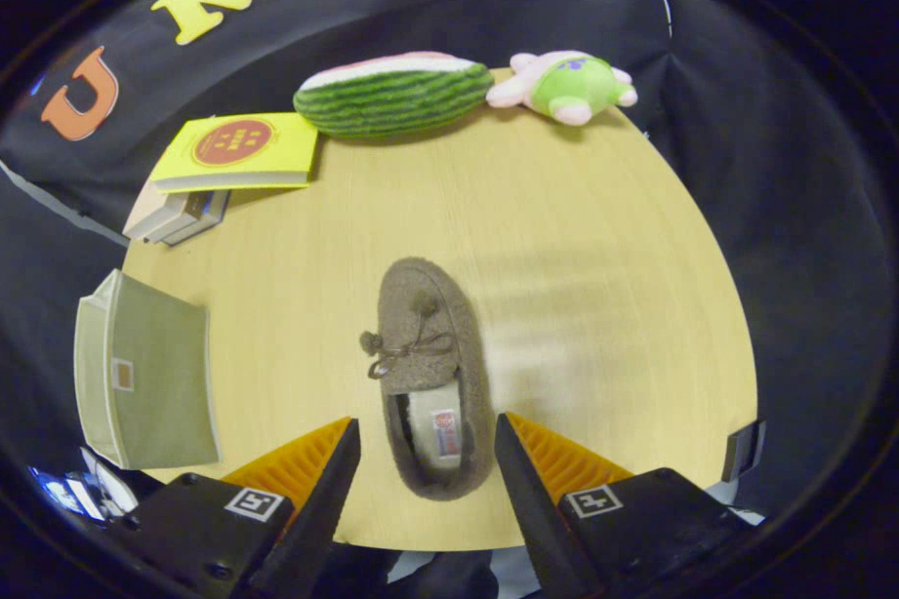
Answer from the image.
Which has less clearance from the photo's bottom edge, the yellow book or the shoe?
the shoe
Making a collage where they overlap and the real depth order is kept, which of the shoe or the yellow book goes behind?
the yellow book
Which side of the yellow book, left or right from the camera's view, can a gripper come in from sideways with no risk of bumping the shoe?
left
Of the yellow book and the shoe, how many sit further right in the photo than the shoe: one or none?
none
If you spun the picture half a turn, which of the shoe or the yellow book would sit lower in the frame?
the yellow book
